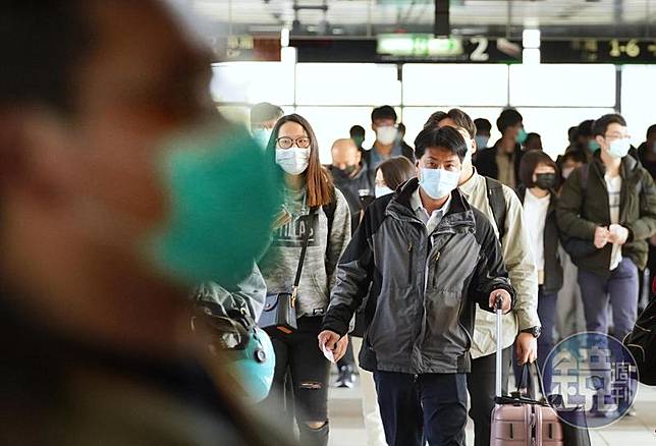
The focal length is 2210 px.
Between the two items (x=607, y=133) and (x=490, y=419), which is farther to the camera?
(x=607, y=133)

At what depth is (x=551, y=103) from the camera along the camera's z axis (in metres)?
30.9

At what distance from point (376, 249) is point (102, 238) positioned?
7669 millimetres

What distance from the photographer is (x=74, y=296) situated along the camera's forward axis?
3.36 ft

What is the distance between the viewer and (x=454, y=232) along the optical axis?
27.9 ft

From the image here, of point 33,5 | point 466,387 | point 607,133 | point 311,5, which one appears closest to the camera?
point 33,5

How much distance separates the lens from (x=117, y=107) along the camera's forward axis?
1.03 m

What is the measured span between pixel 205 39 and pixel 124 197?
102 millimetres

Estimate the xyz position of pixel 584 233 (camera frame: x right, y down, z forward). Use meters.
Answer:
(1.65, 0.07, 14.22)

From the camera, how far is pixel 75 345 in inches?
40.9

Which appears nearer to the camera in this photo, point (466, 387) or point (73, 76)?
point (73, 76)

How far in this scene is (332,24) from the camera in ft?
83.7

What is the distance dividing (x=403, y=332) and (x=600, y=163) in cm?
609

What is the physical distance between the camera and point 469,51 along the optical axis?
78.8ft

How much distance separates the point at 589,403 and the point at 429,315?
16.1 feet

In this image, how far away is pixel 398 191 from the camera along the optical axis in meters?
8.78

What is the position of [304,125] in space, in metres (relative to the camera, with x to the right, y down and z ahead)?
(-0.11, -0.44, 10.08)

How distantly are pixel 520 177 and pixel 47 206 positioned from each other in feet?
48.2

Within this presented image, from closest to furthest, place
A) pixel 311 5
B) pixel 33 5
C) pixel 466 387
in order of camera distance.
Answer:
pixel 33 5
pixel 466 387
pixel 311 5

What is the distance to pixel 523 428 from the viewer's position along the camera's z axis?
8558 millimetres

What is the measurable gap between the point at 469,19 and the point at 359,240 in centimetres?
1740

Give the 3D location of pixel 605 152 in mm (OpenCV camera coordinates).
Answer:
(1785, -455, 14208)
